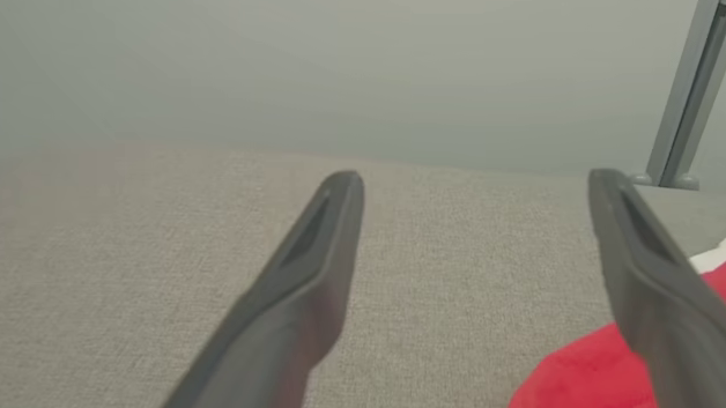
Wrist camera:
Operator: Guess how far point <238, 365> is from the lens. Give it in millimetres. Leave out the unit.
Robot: 70
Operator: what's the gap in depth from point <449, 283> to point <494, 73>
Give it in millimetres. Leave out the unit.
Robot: 365
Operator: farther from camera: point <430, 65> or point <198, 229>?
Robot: point <430, 65>
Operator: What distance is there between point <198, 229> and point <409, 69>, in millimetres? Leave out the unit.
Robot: 401
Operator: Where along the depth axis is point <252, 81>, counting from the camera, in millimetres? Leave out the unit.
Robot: 717
